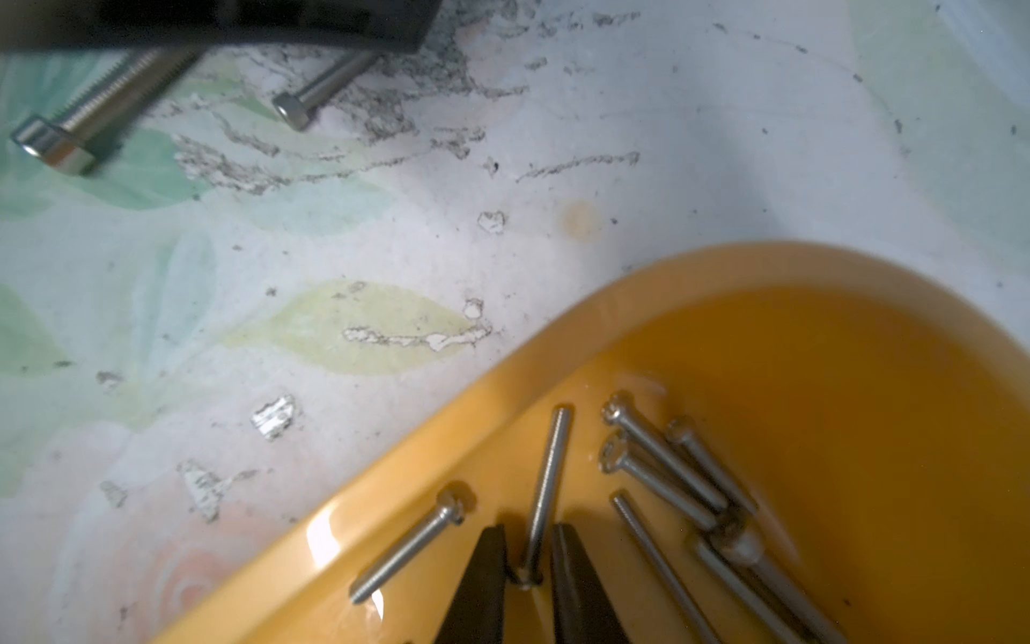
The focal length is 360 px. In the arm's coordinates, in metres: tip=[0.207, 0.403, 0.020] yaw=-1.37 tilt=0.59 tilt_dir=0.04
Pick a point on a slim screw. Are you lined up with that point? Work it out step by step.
Slim screw: pixel (550, 473)
Going straight down, the gripper lands at: (522, 538)
Offset right in the picture ~ 0.007 m
Offset up in the picture ~ 0.016 m
Picture right, in the arm's axes = (cos(yaw), sin(yaw)) = (cos(-1.37), sin(-1.37)) = (0.199, -0.980)
Picture up, in the arm's axes = (-sin(yaw), cos(yaw)) = (0.980, 0.199)
Move = offset right * picture right + offset up * picture up = 0.007 * (0.199, -0.980) + 0.016 * (0.980, 0.199) = (0.017, -0.004) m
Target = tip + move = (0.207, 0.403) + (0.017, -0.004) = (0.224, 0.399) m
Length of the move = sqrt(0.017**2 + (-0.004)**2) = 0.017 m
Lined up (within 0.02 m)? 0.017 < 0.02, so yes
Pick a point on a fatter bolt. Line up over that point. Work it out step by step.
Fatter bolt: pixel (95, 117)
Going straight down, the gripper lands at: (522, 538)
Offset right in the picture ~ -0.116 m
Offset up in the picture ~ 0.104 m
Picture right, in the arm's axes = (cos(yaw), sin(yaw)) = (cos(-1.37), sin(-1.37)) = (0.199, -0.980)
Picture up, in the arm's axes = (-sin(yaw), cos(yaw)) = (0.980, 0.199)
Move = offset right * picture right + offset up * picture up = -0.116 * (0.199, -0.980) + 0.104 * (0.980, 0.199) = (0.079, 0.134) m
Target = tip + move = (0.207, 0.403) + (0.079, 0.134) = (0.286, 0.537) m
Length of the move = sqrt(0.079**2 + 0.134**2) = 0.156 m
Lined up to begin with (within 0.02 m)? 0.156 >= 0.02, so no
